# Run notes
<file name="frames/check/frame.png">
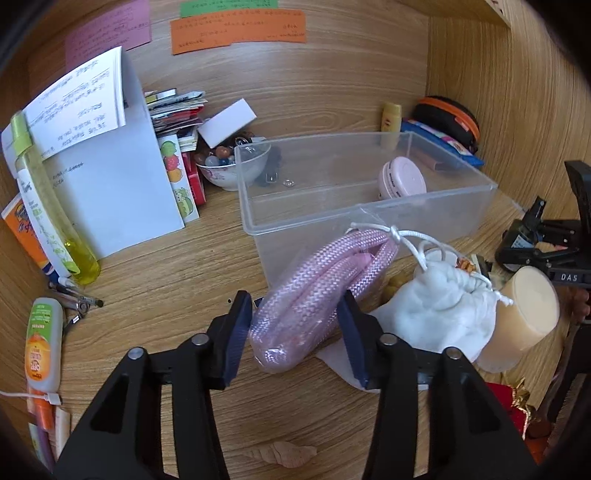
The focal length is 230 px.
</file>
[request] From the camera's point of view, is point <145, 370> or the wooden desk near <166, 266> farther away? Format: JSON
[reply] {"estimate": "wooden desk near <166, 266>"}
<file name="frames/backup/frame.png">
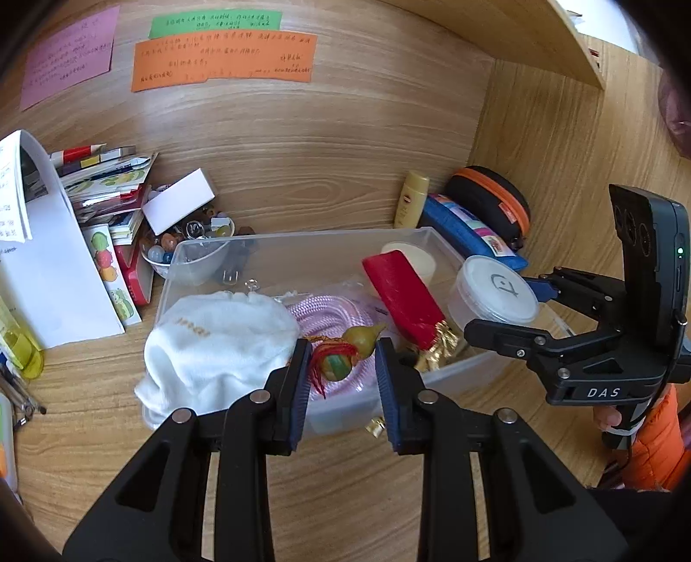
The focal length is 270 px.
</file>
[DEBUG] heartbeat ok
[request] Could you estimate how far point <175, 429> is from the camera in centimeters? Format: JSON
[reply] {"estimate_cm": 5.9}
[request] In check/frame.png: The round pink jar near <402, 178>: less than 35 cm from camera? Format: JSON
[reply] {"estimate": true}
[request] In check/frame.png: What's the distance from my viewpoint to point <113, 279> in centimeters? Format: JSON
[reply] {"estimate_cm": 19.1}
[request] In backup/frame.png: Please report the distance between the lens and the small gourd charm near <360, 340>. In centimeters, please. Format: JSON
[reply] {"estimate_cm": 12.5}
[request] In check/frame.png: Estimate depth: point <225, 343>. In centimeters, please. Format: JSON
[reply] {"estimate_cm": 7.6}
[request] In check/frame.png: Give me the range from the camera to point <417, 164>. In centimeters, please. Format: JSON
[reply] {"estimate_cm": 29.2}
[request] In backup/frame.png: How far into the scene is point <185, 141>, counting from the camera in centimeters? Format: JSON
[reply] {"estimate_cm": 22.8}
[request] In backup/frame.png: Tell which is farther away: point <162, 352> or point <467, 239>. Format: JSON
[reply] {"estimate": "point <467, 239>"}
